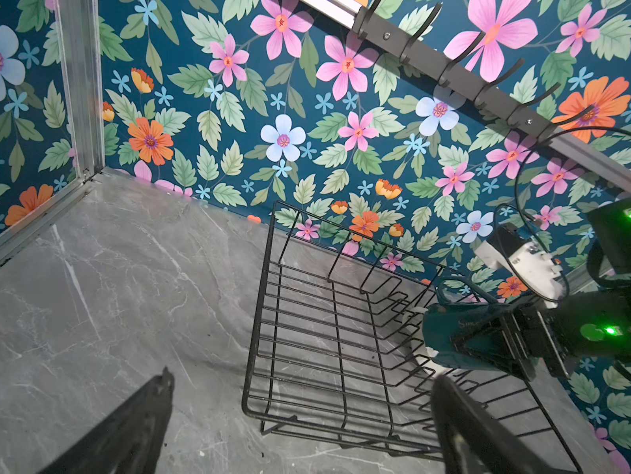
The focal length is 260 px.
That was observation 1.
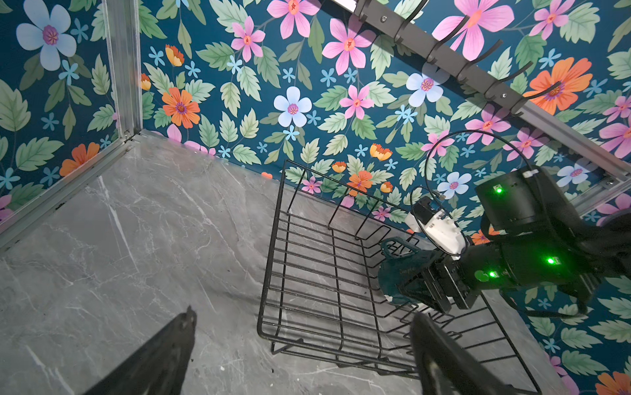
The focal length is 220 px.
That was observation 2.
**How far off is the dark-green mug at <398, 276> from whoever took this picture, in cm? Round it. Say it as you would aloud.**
thirty-eight centimetres

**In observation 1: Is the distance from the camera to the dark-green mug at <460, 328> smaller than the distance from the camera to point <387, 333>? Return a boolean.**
true

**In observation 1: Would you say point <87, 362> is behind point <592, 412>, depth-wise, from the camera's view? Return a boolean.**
false

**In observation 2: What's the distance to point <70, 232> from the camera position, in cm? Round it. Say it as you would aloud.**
thirty-two centimetres

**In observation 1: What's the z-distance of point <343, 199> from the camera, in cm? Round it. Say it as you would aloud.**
sixty-one centimetres

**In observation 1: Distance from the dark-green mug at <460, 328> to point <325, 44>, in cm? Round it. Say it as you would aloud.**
forty-five centimetres

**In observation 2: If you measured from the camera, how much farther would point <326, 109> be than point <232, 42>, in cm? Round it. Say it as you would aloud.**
seven centimetres

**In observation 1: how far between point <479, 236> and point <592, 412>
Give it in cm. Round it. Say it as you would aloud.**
forty-six centimetres

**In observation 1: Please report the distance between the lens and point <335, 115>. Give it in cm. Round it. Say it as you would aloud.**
fifty-one centimetres

